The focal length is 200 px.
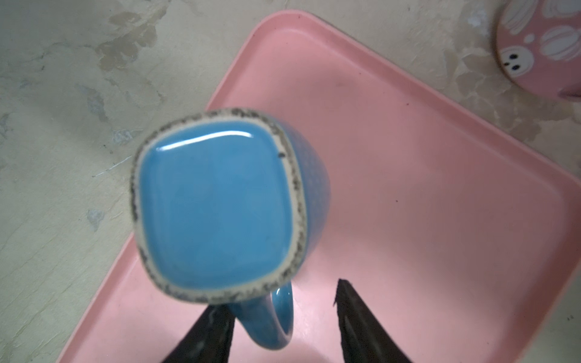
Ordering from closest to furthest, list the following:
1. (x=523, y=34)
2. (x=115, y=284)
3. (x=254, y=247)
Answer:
(x=254, y=247), (x=523, y=34), (x=115, y=284)

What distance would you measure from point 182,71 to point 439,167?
0.216 metres

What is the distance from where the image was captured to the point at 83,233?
0.176 metres

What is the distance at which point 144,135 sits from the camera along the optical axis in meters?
0.174

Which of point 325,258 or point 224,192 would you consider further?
point 325,258

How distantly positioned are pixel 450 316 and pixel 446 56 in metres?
0.181

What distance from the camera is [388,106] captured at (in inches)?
6.09

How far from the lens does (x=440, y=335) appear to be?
0.148 metres

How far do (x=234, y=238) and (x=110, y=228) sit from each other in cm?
18.1

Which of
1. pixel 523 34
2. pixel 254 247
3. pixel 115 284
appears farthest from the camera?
pixel 115 284

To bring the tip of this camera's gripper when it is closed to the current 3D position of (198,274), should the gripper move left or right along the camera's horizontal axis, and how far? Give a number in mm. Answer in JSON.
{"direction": "left", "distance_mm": 24}

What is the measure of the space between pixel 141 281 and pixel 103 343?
5.9cm

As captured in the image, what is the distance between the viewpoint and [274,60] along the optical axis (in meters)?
0.163

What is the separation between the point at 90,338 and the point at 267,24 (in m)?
0.278

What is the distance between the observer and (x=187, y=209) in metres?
0.059

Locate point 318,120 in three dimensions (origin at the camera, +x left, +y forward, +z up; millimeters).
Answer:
(-24, 159, 42)

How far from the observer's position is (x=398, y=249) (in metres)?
0.152

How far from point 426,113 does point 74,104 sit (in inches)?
11.56

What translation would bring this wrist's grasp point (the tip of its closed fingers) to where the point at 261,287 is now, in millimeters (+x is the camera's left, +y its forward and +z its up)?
(6, -40, 23)

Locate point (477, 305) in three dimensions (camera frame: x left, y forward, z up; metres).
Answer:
(-0.137, 0.146, -0.086)

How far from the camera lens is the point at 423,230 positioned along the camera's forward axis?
0.494ft

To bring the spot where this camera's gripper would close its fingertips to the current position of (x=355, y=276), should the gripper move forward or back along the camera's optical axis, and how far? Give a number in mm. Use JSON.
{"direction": "forward", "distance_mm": 60}

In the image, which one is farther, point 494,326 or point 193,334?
point 494,326

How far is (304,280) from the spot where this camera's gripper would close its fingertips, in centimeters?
6.8

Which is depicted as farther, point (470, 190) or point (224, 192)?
point (470, 190)

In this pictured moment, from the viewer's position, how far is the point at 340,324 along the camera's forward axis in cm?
9.0

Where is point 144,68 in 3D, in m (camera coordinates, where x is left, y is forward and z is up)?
(0.123, 0.175, 0.089)
